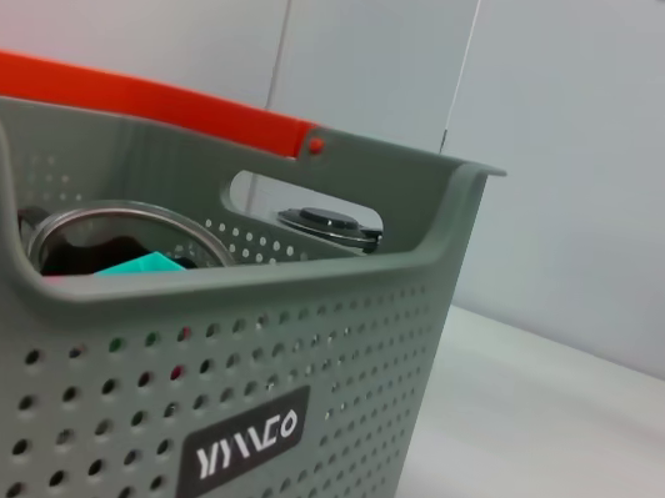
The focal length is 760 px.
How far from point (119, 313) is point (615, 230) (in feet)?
2.625

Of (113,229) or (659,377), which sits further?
(659,377)

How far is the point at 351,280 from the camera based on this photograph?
0.254 metres

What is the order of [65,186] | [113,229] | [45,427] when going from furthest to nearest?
[65,186] → [113,229] → [45,427]

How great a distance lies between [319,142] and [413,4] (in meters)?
0.436

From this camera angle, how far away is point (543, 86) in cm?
91.7

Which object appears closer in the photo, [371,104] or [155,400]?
[155,400]

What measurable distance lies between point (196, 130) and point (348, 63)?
297mm

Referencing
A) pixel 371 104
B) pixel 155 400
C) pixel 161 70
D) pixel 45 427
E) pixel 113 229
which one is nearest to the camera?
pixel 45 427

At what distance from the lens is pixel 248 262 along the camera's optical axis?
45.8 cm

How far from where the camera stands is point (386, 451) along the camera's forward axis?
0.337 m

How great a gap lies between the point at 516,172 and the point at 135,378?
0.807m

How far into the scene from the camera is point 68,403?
0.171m

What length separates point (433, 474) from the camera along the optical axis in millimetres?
477

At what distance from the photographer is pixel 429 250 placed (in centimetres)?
29.7

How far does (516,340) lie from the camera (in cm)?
85.2

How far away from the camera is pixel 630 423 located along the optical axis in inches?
25.77

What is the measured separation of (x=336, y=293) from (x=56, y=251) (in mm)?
115

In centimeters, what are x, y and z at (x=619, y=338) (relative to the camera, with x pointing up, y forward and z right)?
(-10.4, 87.6, 33.0)

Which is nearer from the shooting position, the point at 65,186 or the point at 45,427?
the point at 45,427

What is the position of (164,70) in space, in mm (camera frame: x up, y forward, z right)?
(123, 527, -115)

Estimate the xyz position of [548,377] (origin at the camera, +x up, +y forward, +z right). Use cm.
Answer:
(-12.5, 73.6, 20.9)

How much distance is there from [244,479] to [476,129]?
2.579ft
